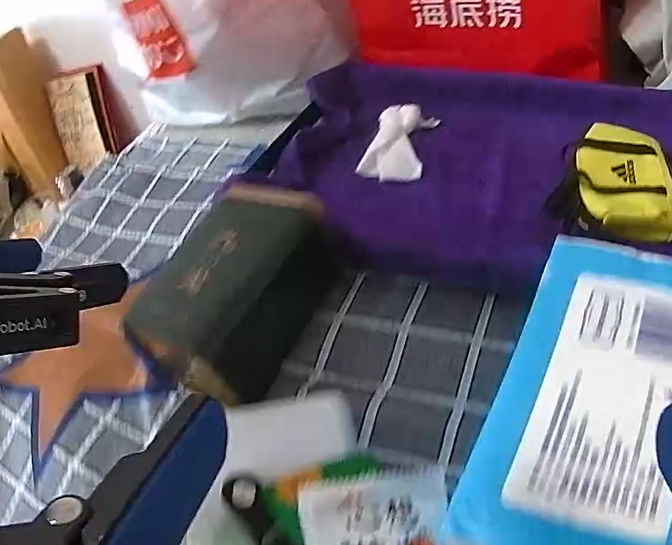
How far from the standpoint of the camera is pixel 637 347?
19.3 centimetres

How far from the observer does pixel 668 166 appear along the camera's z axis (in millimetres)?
308

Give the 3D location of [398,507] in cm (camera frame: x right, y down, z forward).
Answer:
(2.3, 10.1, 21.0)

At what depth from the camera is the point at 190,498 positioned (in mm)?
95

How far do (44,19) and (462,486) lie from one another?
1.010 meters

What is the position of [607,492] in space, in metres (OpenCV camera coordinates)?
(0.095, 0.082, 0.161)

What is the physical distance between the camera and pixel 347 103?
0.469 m

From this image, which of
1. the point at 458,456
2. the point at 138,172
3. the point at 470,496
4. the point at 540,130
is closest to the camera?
the point at 470,496

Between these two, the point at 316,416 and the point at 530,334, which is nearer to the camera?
the point at 530,334

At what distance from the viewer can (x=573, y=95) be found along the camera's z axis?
0.383 metres

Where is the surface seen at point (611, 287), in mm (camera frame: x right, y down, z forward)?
(125, 8, 217)

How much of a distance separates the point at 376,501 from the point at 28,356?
1.056ft

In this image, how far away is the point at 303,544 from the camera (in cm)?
20.7

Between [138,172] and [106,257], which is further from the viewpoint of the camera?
[138,172]

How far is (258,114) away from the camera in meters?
0.505

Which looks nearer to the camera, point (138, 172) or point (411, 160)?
point (411, 160)

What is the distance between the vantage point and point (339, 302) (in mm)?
334

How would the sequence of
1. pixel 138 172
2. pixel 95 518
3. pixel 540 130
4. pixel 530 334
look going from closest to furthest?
1. pixel 95 518
2. pixel 530 334
3. pixel 540 130
4. pixel 138 172

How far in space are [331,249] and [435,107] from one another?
0.651 feet

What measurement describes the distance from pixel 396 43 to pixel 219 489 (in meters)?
0.400

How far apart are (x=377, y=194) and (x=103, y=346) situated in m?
0.236

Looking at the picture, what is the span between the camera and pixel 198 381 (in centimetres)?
29.5

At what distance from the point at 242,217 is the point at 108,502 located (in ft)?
0.828
